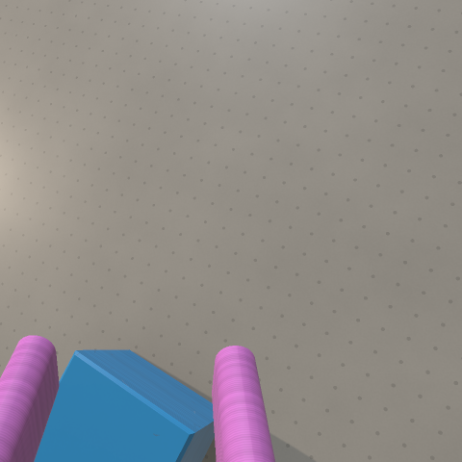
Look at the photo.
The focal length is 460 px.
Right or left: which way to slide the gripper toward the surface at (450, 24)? Right
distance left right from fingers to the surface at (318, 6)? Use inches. Right: 3.2 inches
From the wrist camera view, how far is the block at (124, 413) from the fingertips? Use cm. 4.5 centimeters
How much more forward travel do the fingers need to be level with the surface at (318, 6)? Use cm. 17.0 centimeters
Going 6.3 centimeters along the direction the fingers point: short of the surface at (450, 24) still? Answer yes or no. Yes
